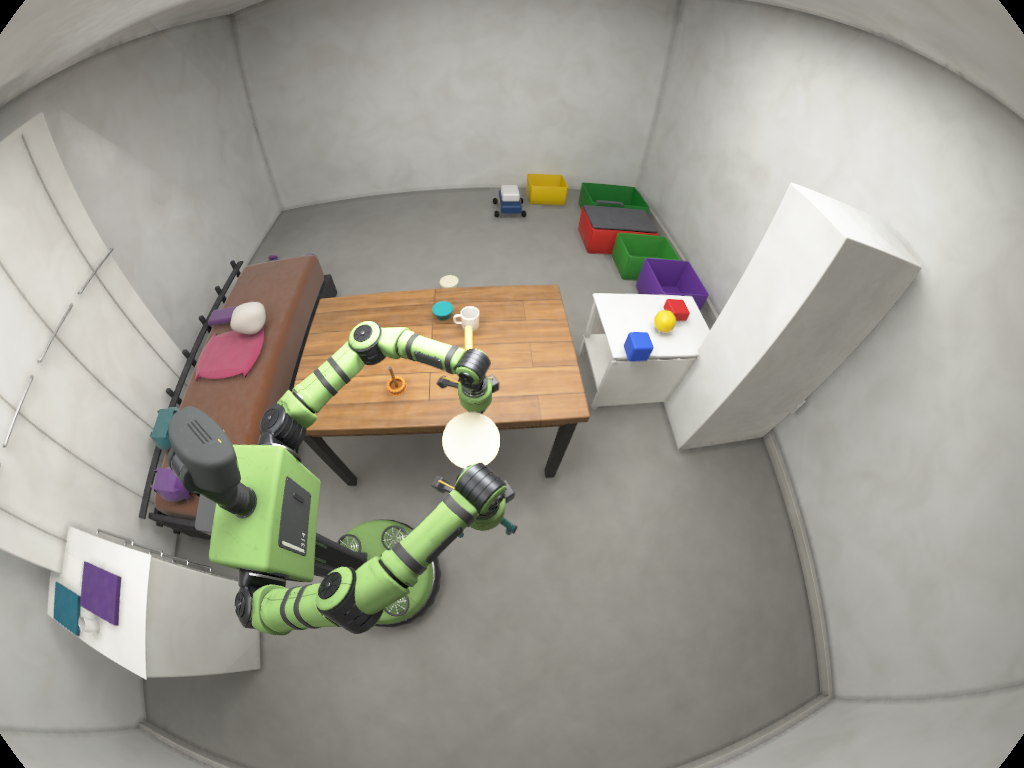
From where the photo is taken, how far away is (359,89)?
2.809 meters

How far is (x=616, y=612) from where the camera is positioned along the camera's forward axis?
5.593 ft

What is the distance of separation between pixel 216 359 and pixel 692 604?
3.249 meters

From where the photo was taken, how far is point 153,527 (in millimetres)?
1461

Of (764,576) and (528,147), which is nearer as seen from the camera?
(764,576)

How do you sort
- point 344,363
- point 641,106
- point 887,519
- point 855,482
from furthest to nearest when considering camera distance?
point 641,106
point 855,482
point 887,519
point 344,363

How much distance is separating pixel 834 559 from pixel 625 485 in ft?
5.059

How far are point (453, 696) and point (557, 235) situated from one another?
3799 mm

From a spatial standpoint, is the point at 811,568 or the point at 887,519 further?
the point at 811,568

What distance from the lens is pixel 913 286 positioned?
3.375 feet

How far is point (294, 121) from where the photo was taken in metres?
2.918

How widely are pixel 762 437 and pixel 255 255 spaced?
5142 millimetres

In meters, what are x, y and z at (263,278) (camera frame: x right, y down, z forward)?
(-1.890, -0.802, 2.331)

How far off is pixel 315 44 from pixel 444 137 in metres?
1.843

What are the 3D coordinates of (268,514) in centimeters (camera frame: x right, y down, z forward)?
(-48.1, 25.8, 59.9)

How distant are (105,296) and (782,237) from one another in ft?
11.325

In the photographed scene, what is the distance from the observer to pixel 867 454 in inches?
55.08

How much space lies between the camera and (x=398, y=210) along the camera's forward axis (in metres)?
3.725

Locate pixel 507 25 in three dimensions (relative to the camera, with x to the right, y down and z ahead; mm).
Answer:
(-44, -3475, 2439)

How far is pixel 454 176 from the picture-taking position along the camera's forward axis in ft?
12.782

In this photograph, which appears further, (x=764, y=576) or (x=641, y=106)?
(x=641, y=106)

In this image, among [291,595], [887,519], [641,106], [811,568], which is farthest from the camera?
[641,106]

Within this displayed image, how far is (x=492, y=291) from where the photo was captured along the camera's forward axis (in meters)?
1.872
